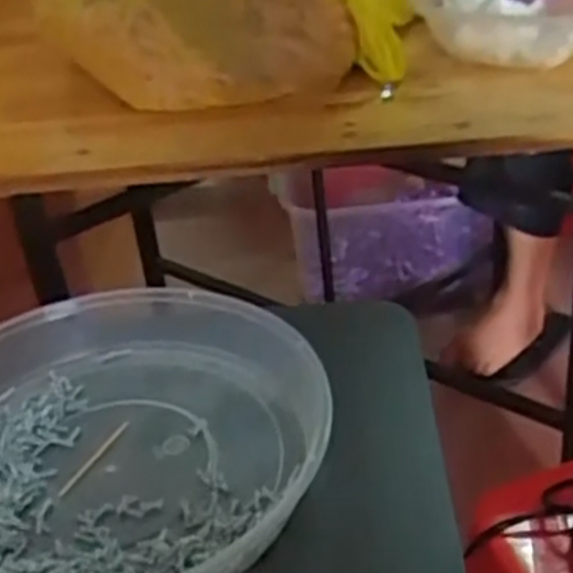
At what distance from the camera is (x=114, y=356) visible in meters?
0.581

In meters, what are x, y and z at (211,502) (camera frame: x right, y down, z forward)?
(-0.037, 0.108, 0.470)

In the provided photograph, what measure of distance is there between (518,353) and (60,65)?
39.99 inches

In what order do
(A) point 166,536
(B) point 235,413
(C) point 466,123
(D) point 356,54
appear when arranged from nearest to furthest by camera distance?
(A) point 166,536, (B) point 235,413, (C) point 466,123, (D) point 356,54

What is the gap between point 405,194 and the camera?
1.813 m

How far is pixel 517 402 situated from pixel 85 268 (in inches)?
31.83

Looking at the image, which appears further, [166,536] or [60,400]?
[60,400]

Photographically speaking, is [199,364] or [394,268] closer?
[199,364]

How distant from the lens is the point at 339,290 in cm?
190.5

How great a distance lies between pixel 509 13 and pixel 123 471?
25.88 inches

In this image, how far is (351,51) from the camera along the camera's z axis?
3.119 feet

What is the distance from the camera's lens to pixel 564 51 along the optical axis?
0.928 meters

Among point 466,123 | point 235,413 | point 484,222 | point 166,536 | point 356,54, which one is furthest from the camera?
point 484,222

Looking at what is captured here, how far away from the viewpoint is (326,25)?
0.938 metres

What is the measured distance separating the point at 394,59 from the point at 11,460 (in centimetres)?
68.0

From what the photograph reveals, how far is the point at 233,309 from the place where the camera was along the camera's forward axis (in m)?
0.565

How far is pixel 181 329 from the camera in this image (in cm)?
58.0

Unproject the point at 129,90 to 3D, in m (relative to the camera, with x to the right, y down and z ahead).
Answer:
(-0.164, -0.205, 0.967)

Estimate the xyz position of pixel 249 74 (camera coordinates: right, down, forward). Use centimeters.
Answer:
(-3.7, -21.2, 91.8)

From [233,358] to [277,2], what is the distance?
49.0 centimetres

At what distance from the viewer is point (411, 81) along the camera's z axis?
940 mm

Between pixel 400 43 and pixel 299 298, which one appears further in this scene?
pixel 299 298

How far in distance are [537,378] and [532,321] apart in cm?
12.1
